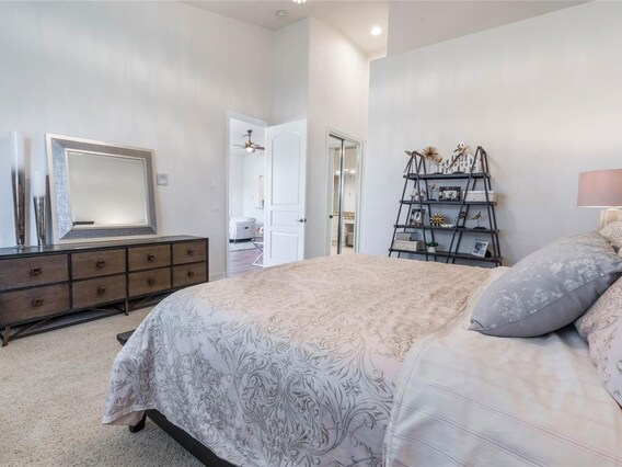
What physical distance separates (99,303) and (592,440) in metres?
3.16

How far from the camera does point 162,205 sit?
3.71 m

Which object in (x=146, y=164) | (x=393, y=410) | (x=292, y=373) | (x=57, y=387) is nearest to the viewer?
(x=393, y=410)

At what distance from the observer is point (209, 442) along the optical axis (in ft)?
3.63

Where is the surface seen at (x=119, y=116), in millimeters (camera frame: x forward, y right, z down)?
(3307, -1952, -1189)

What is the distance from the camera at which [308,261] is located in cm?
219

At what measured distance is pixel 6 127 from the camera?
2.60 meters

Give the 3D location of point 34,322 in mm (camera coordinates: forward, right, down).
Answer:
(2618, -2259, 728)

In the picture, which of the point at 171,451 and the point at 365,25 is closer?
the point at 171,451

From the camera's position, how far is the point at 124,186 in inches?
133

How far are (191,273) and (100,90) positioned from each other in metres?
2.01

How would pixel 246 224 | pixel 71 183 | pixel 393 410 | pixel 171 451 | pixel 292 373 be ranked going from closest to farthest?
pixel 393 410
pixel 292 373
pixel 171 451
pixel 71 183
pixel 246 224

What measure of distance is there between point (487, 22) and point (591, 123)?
1.54 meters

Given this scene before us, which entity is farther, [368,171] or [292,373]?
[368,171]

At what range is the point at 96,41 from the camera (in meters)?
3.10

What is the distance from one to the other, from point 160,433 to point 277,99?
4450 millimetres

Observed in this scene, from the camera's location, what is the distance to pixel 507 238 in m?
3.36

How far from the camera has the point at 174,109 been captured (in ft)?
12.3

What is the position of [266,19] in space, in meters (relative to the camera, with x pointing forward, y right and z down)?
(4.39, -0.60, -2.85)

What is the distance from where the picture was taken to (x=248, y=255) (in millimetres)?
6815

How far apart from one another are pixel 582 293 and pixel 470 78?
3.28m

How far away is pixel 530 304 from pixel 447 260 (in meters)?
2.70

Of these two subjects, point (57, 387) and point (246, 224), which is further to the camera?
point (246, 224)
